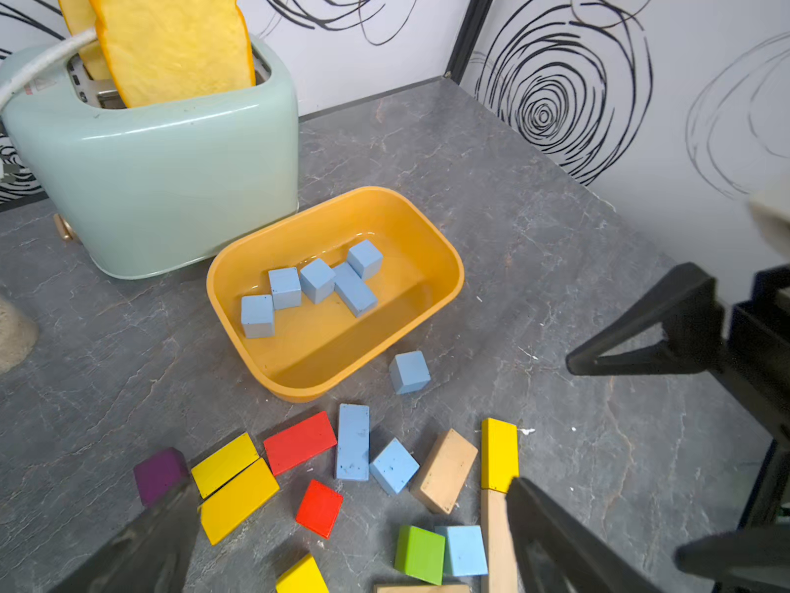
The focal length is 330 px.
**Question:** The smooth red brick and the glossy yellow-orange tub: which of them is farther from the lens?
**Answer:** The glossy yellow-orange tub is the farther one.

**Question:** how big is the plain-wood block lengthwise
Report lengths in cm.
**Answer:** My estimate is 6.4 cm.

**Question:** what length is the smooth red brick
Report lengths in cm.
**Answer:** Looks like 6.0 cm.

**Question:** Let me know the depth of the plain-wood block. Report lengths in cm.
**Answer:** I'd say 28.5 cm.

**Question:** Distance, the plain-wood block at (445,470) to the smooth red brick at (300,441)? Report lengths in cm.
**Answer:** It's about 12.7 cm.

